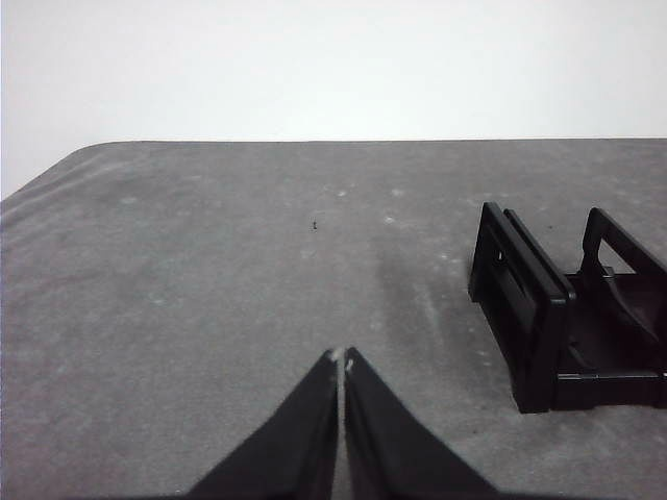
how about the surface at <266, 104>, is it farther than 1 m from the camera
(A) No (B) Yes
(A) No
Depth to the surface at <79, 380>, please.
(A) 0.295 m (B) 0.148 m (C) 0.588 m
(A) 0.295 m
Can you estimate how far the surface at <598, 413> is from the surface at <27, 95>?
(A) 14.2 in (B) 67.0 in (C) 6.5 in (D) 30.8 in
(D) 30.8 in
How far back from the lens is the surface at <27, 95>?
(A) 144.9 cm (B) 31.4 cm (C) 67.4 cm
(C) 67.4 cm
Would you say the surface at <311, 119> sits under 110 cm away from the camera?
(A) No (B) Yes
(B) Yes
